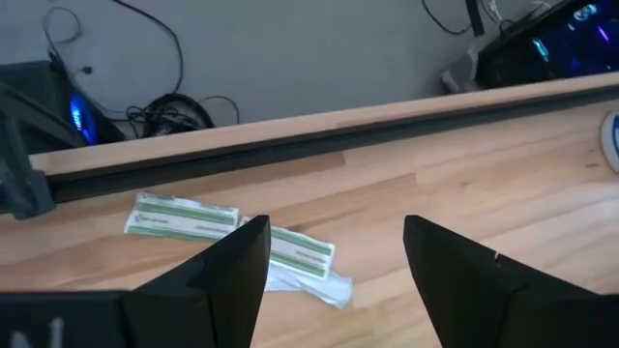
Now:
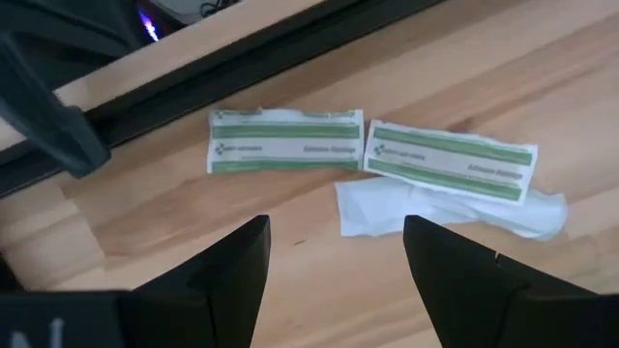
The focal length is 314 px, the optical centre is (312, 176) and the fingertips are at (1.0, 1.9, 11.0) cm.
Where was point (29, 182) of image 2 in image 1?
out of view
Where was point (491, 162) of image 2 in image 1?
[308, 251]
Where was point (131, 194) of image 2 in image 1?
[49, 241]
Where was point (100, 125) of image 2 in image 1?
[52, 186]
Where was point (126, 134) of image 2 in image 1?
[70, 196]
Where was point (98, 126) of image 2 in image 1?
[51, 186]
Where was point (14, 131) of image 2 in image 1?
out of view
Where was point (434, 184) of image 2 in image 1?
[275, 261]
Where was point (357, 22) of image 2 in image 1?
[243, 161]
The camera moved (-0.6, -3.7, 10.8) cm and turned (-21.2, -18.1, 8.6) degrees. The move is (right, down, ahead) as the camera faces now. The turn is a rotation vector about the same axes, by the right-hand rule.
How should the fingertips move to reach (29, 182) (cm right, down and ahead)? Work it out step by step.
Same point in image 1: out of view, so can't triangulate
Depth ≈ 17.1 cm
Right of the camera ≈ -15.6 cm
Down from the camera ≈ 0.3 cm
From the fingertips = (right, down, depth) − fingertips = (-15.6, 0.3, 17.1) − (1.0, 1.9, 11.0) = (-16.6, -1.6, 6.1) cm
Between the fingers? no
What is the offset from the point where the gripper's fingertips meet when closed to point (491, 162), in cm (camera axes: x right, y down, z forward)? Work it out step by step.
Same point in image 1: (308, 251)
Lens distortion: small
Corrected for the turn = (308, 251) rotated by (21.2, 18.1, -8.6) degrees = (413, 125)
Parallax in x = 413 − 491 = -78 px
Pixels from centre = 413 − 312 = 101 px
Depth = (focal length × move right − pixels from centre × move ahead) / parallax = (314 × (-0.6) − 101 × 10.8) / (-78) = (-188.4 − 1090.8) / (-78) = -1279.2 / (-78) = 16.4 cm
Right of the camera ≈ 9.5 cm
Down from the camera ≈ -0.7 cm
From the fingertips = (right, down, depth) − fingertips = (9.5, -0.7, 16.4) − (1.0, 1.9, 11.0) = (8.5, -2.6, 5.4) cm
Between the fingers? no
